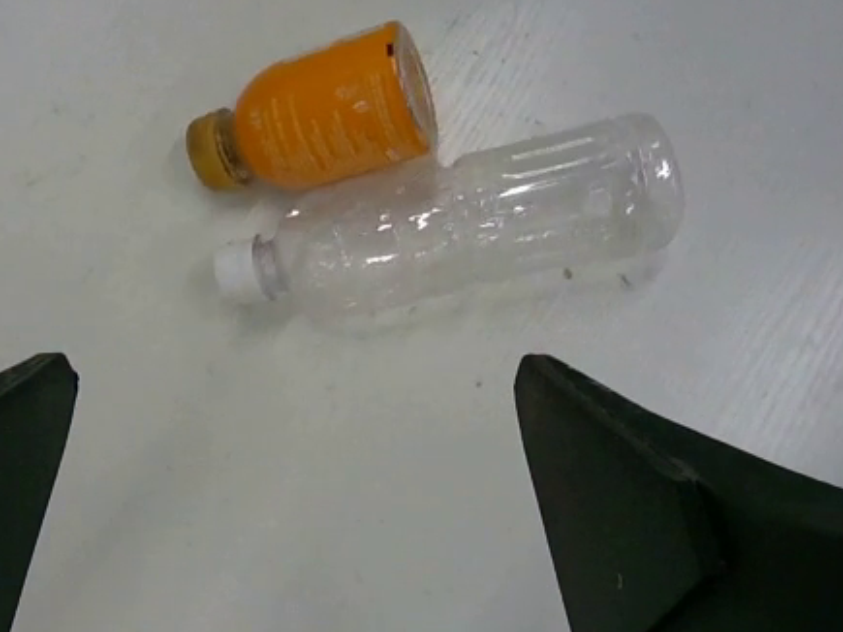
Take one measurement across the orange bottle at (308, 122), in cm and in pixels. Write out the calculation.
Physical span: about 5.9 cm
Opposite edges: (287, 61), (330, 181)
Apparent span = sqrt((330 - 287)^2 + (181 - 61)^2) = 127 px
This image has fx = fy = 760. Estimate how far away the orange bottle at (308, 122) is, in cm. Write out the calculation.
Depth = focal length * physical span / apparent span = 760 * 5.9 / 127 = 35.3 cm
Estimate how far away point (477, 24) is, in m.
0.41
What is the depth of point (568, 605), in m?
0.12
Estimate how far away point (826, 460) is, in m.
0.35
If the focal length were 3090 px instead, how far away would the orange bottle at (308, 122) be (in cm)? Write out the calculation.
Depth = focal length * physical span / apparent span = 3090 * 5.9 / 127 = 143.6 cm
